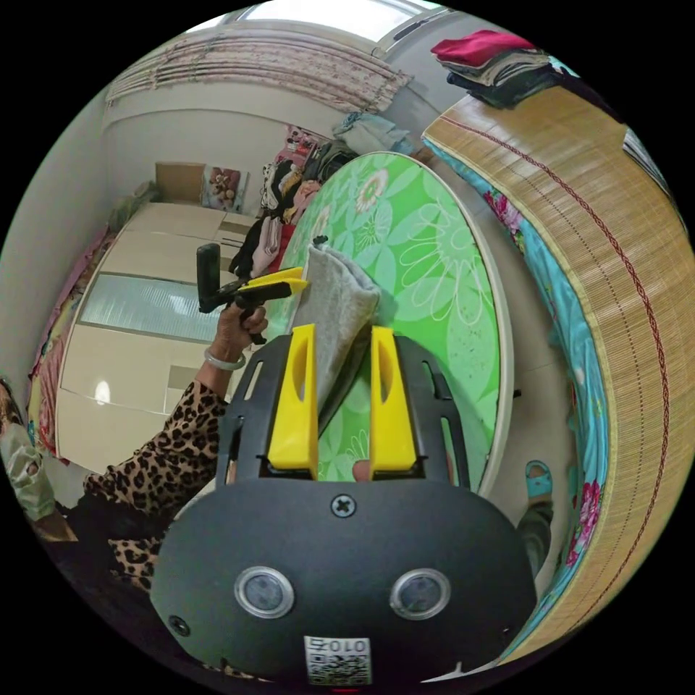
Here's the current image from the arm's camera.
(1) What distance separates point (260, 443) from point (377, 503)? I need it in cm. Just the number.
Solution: 4
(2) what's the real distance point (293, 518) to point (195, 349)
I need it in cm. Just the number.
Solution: 160
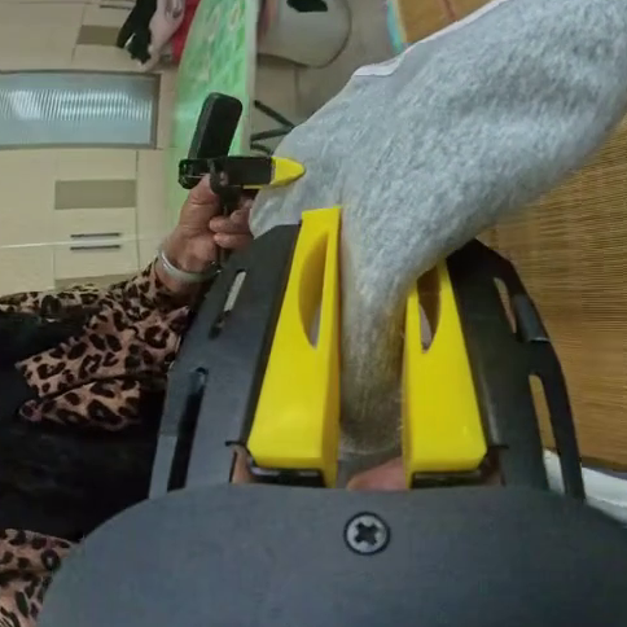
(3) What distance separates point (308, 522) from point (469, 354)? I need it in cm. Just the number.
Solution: 5
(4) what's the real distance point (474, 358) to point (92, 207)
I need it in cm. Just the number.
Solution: 207
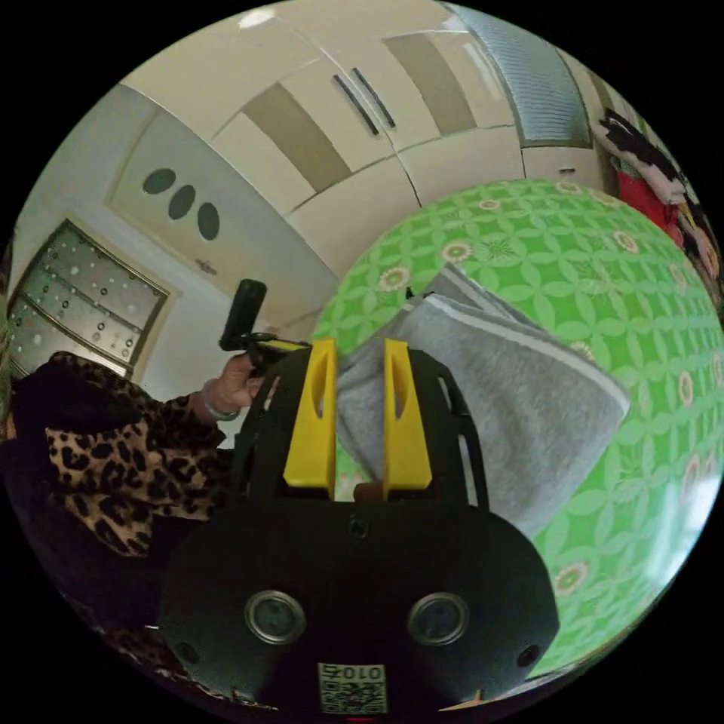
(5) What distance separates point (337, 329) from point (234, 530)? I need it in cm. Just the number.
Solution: 36
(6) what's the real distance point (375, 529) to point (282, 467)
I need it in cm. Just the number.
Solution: 4
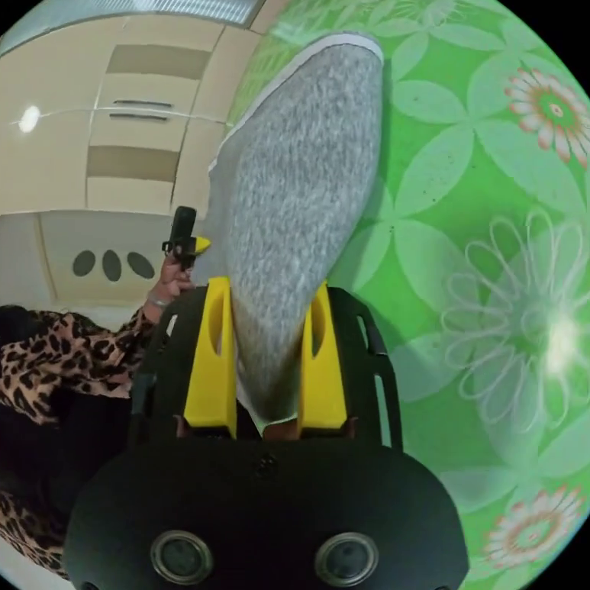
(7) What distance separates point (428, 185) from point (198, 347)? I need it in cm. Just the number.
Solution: 13
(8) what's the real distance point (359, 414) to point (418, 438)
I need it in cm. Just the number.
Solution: 6
